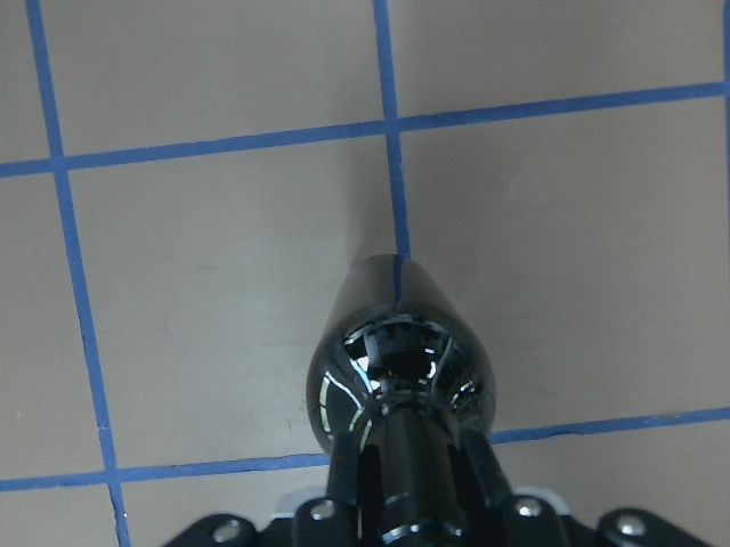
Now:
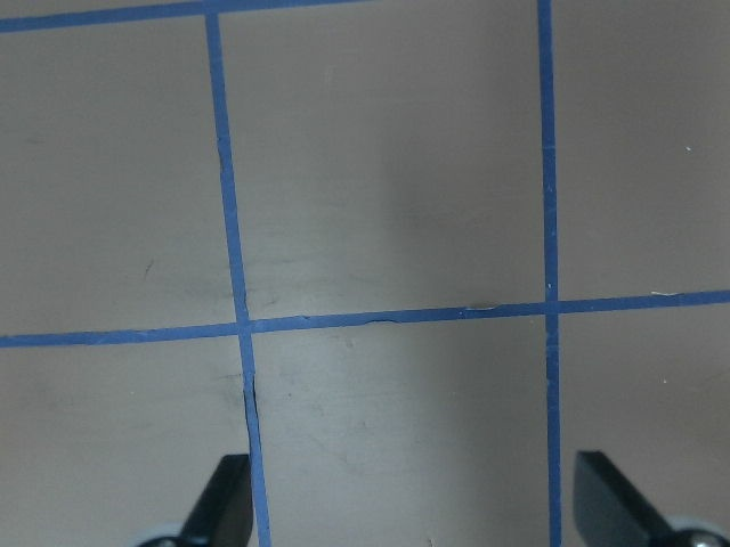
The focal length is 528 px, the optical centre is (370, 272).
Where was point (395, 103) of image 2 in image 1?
[580, 215]
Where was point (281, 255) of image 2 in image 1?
hidden
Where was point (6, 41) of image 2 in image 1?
[176, 168]
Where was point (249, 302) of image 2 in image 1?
hidden
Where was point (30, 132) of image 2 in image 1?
[202, 259]
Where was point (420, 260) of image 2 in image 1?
[606, 370]
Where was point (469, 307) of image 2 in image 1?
[655, 413]
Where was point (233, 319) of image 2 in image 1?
hidden
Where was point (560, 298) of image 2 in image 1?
out of view
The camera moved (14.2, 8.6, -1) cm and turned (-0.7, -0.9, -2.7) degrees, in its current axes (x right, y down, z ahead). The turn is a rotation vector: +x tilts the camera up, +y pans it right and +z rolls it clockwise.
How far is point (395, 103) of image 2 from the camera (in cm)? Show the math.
Match in image 1: (580, 215)
Lens distortion: small
With the camera's turn undone = (580, 215) rotated by (0.7, 0.9, 2.7) degrees = (593, 218)
Shift in x = 593 - 395 = 198 px
Pixels from centre = 593 - 370 = 223 px
Depth = (focal length · move right - pixels from centre · move ahead) / shift = (528 · 14.2 - 223 · (-1)) / 198 = (7497.6 - (-223)) / 198 = 7720.6 / 198 = 39.0 cm
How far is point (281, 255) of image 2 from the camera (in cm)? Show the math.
Match in image 1: hidden, so can't triangulate
Estimated depth ≈ 40.7 cm
